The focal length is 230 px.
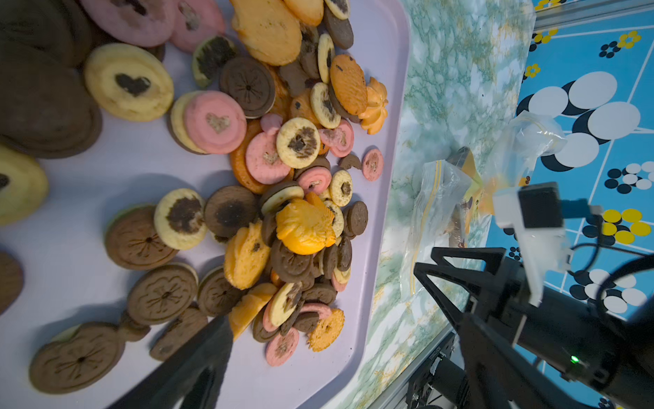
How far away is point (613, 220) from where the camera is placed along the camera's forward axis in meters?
0.502

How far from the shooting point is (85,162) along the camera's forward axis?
114 mm

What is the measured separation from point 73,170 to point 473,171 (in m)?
0.420

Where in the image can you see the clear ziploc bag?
(441, 215)

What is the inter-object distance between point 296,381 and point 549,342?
0.745ft

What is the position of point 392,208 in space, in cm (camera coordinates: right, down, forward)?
(8.5, 0.4, 29.4)

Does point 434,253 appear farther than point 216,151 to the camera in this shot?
Yes

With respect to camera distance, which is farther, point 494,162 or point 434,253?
point 494,162

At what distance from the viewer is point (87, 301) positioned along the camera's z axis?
127 mm

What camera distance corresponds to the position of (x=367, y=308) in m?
0.287

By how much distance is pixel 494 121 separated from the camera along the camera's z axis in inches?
18.97

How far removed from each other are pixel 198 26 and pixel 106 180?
0.085 metres

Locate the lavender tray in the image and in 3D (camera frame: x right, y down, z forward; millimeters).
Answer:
(103, 178), at (-106, -12, 119)

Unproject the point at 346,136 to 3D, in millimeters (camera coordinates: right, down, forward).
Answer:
(19, -57, 207)

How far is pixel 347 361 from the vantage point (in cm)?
29.8

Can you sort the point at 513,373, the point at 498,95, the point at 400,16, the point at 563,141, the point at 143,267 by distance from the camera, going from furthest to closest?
the point at 498,95
the point at 563,141
the point at 400,16
the point at 143,267
the point at 513,373

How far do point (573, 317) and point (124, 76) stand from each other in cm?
33.4

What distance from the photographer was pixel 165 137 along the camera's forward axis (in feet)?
0.426

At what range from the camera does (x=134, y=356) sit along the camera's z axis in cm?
14.6
